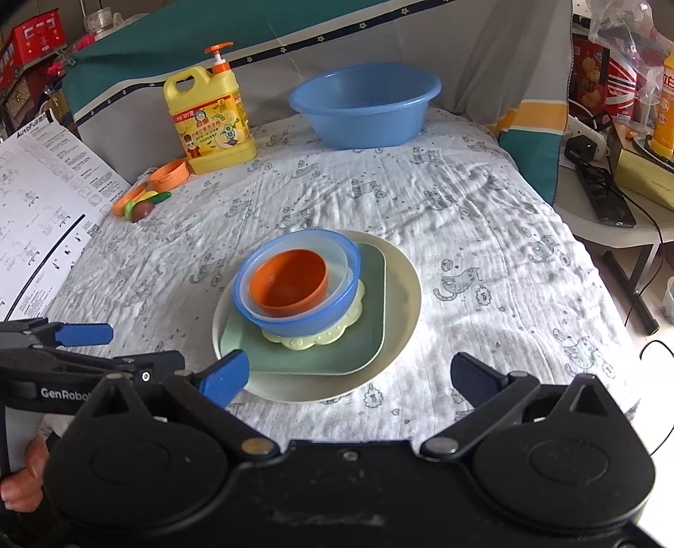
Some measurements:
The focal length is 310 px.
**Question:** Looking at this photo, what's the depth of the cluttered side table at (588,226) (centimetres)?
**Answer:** 38.4cm

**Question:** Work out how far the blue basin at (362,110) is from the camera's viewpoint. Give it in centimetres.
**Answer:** 40.6cm

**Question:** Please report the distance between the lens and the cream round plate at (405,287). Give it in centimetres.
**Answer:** 26.5cm

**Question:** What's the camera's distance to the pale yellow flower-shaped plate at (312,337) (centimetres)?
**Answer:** 24.0cm

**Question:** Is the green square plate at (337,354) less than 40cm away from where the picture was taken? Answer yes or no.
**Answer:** yes

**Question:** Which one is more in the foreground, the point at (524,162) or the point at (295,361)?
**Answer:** the point at (295,361)

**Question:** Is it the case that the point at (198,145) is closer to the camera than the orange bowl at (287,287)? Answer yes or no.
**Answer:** no

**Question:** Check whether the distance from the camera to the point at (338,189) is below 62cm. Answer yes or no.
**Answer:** yes

